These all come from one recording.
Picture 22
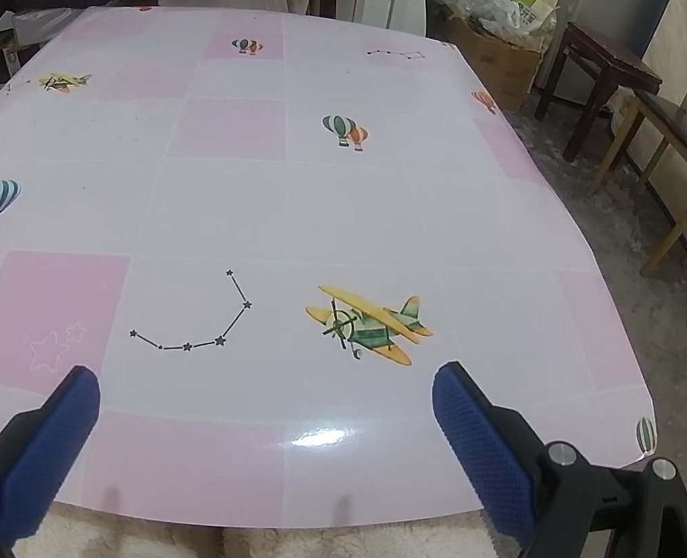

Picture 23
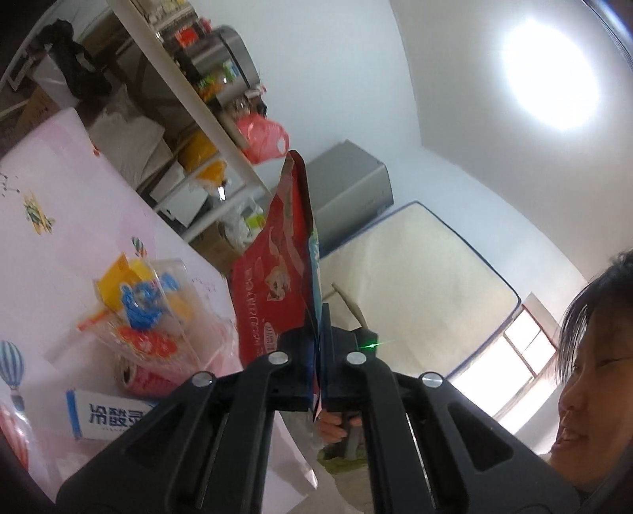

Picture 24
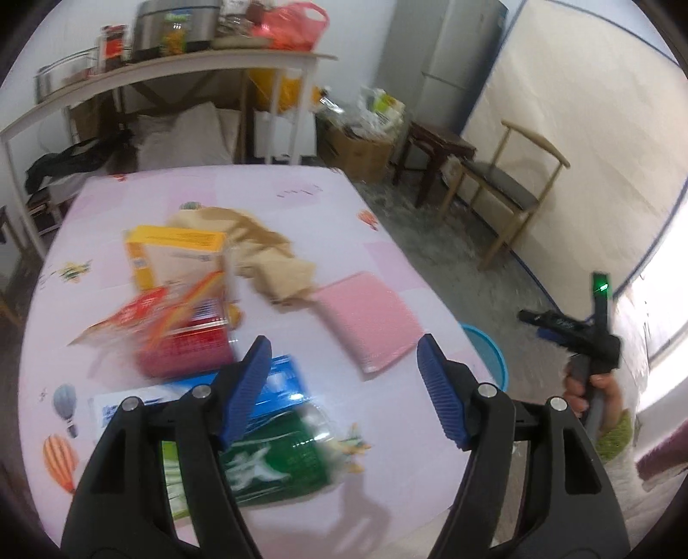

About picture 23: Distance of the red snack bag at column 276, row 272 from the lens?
0.132 meters.

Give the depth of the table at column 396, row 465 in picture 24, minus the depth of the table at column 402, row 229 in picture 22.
-0.098 meters.

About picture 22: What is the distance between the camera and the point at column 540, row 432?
0.213 meters.

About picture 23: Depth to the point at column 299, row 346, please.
0.092 meters.

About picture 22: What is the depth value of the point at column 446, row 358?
0.233 meters.

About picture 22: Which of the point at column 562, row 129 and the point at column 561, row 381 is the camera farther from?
The point at column 562, row 129.

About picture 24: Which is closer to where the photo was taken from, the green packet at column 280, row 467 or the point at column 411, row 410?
The green packet at column 280, row 467.

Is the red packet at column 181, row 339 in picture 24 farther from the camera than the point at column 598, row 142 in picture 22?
No.

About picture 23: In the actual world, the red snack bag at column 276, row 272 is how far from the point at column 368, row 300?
1.821 meters.

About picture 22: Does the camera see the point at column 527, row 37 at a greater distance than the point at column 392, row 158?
Yes.

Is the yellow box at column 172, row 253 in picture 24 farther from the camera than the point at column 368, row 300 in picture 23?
No.

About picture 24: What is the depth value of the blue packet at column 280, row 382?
0.194 meters.

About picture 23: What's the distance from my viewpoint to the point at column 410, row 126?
2.656 meters.

